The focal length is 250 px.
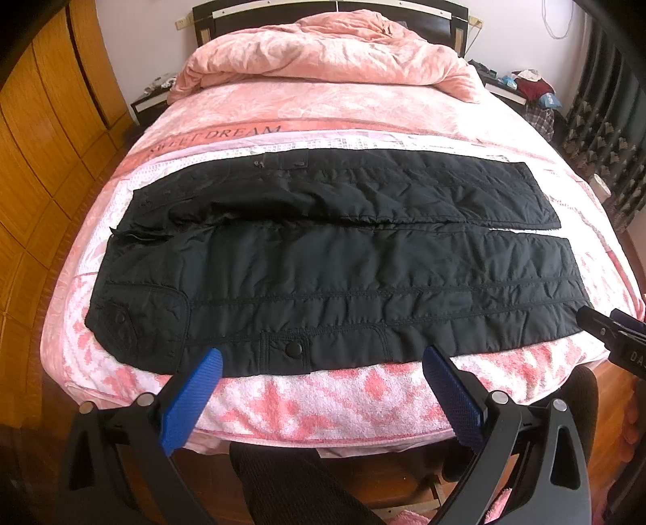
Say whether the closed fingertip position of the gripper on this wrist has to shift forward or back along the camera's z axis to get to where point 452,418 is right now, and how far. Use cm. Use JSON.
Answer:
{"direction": "back", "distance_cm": 5.3}

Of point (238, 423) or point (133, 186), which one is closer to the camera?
point (238, 423)

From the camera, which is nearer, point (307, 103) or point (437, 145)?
point (437, 145)

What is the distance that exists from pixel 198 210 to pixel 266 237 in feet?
0.38

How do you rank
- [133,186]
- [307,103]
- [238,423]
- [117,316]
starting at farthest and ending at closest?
[307,103] → [133,186] → [117,316] → [238,423]

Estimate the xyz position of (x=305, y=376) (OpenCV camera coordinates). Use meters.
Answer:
(-0.018, 0.108, 0.244)

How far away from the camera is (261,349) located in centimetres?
25.2

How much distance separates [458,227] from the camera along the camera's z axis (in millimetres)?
324

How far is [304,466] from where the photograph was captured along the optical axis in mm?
287

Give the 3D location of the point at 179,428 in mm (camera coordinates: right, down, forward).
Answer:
(-52, 56, 65)

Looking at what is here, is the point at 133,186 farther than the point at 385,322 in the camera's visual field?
Yes

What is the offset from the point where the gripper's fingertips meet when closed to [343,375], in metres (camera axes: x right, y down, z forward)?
(0.022, 0.072, 0.113)

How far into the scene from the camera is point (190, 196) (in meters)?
0.34

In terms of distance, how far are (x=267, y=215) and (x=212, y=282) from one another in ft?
0.38

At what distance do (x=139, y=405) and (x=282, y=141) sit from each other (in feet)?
1.75

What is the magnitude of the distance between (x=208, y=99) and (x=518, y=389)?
118.2 centimetres

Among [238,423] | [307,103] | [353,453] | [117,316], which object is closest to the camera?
[238,423]

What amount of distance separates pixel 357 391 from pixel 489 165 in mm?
513

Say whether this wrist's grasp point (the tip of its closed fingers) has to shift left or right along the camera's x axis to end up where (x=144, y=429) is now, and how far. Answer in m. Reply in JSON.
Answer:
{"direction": "left", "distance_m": 0.056}

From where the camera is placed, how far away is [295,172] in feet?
1.25

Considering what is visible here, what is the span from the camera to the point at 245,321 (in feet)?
0.87

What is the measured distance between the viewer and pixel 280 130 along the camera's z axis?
20.05 inches

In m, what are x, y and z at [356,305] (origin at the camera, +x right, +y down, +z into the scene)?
(0.038, 0.036, 0.275)

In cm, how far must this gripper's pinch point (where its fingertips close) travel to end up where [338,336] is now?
13.4

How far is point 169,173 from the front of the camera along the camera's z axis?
1.404ft

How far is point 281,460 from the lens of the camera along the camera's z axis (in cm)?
28.8

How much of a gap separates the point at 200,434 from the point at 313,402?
0.14 m
